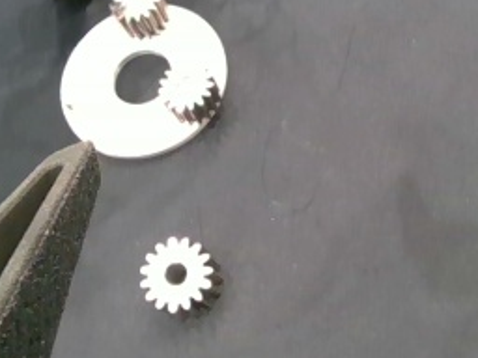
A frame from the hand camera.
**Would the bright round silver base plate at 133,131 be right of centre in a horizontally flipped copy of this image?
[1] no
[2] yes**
2

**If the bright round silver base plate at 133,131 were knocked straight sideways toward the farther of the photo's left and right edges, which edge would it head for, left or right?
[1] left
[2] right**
2

